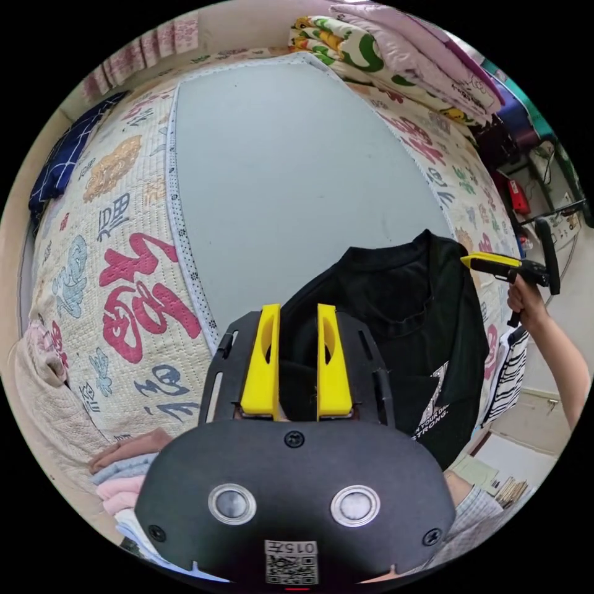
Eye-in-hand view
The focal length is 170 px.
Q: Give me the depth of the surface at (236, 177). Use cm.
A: 22.2
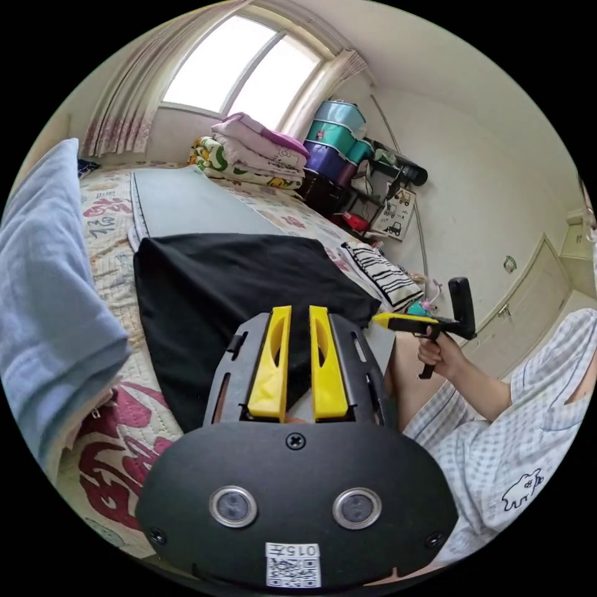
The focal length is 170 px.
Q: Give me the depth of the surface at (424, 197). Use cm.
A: 185.1
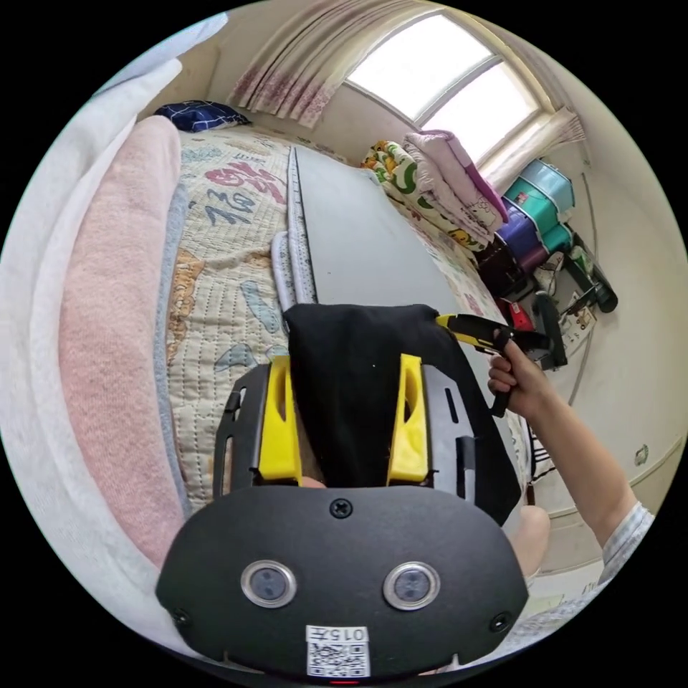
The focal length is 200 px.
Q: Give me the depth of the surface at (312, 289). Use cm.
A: 26.4
